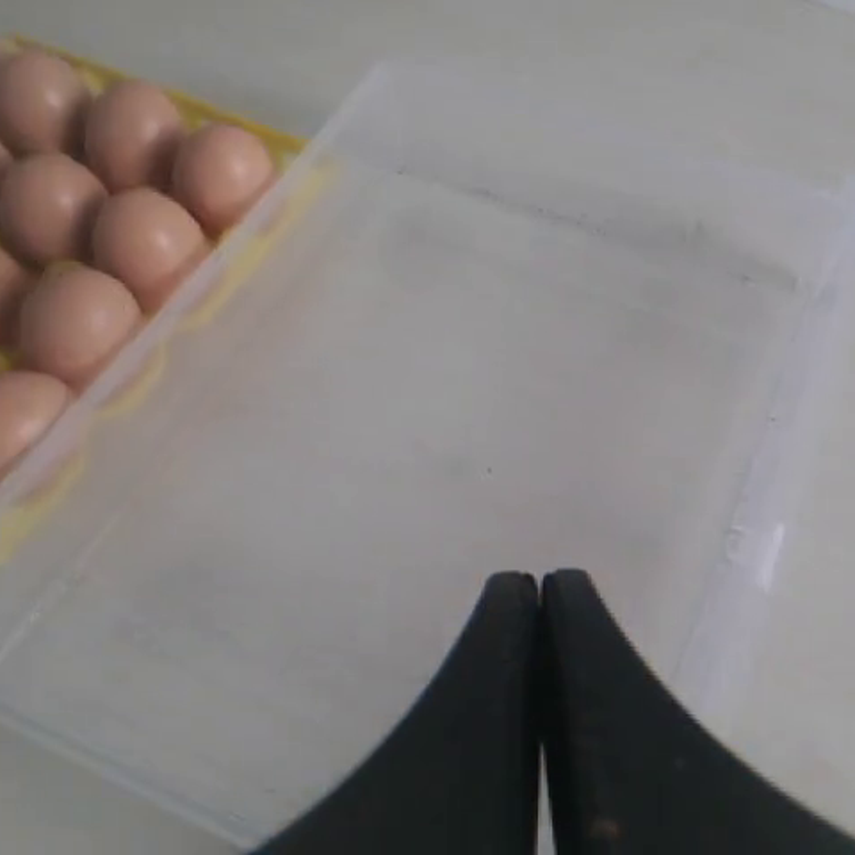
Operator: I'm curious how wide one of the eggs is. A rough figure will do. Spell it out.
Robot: Four centimetres.
